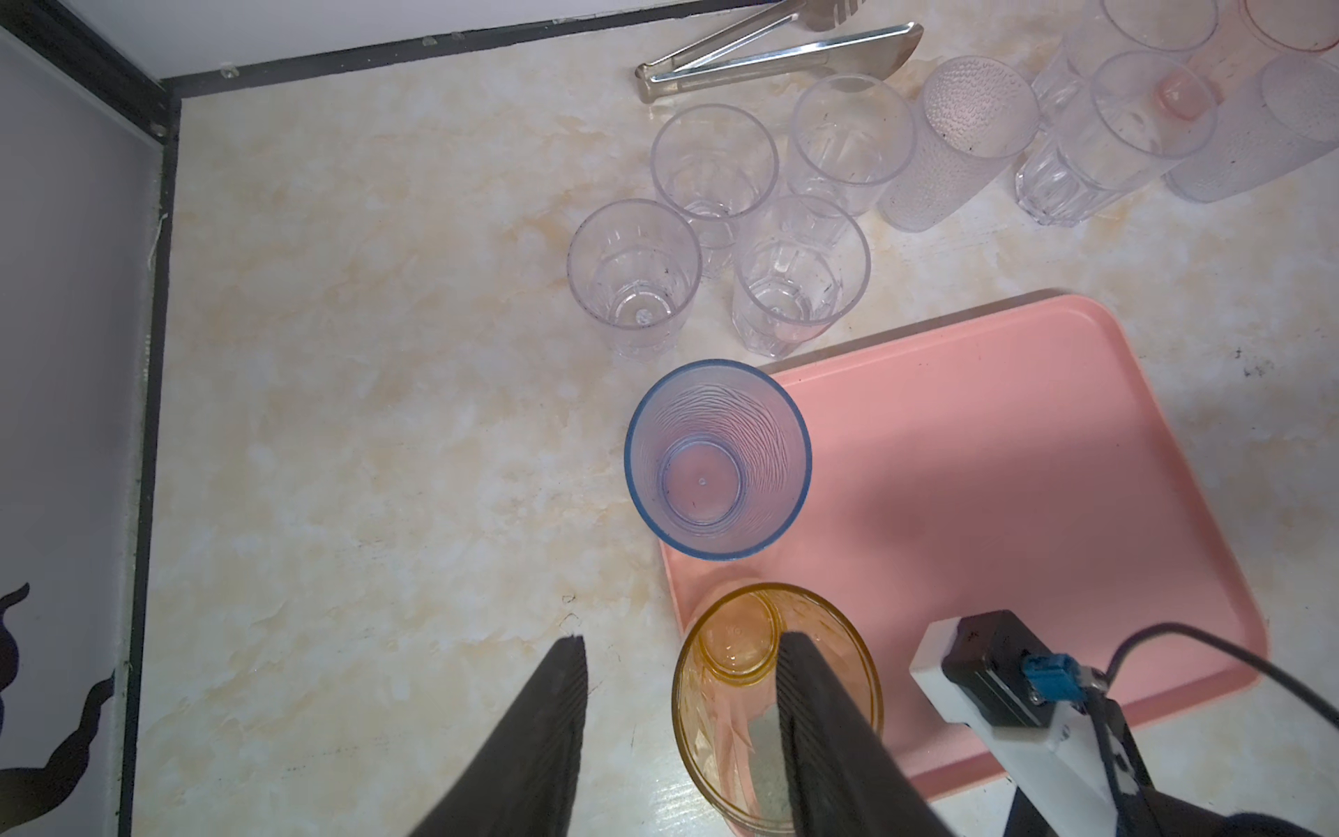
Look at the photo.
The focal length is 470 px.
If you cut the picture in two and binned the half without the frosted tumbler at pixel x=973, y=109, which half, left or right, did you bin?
left
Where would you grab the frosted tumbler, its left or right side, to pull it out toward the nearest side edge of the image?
right
